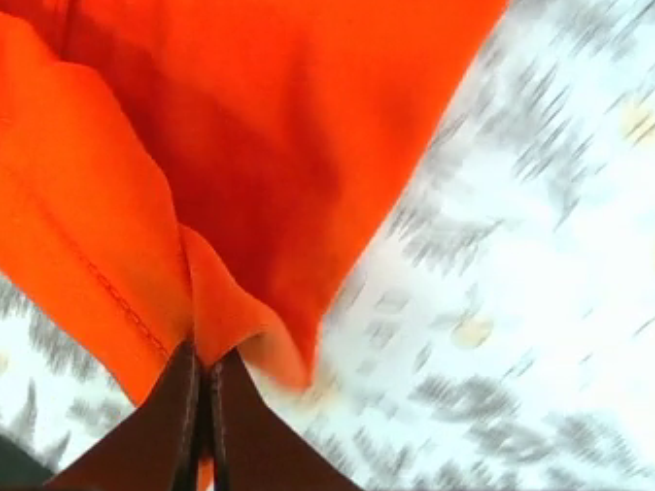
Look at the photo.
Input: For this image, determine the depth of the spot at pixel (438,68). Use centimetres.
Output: 20.7 centimetres.
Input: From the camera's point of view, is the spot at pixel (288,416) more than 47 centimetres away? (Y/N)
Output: N.
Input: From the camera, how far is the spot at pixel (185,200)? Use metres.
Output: Approximately 0.232 metres.
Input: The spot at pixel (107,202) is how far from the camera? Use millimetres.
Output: Depth: 150 millimetres.
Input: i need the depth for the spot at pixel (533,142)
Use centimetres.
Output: Roughly 21.5 centimetres.
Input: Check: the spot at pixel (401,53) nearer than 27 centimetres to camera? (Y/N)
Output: Y.
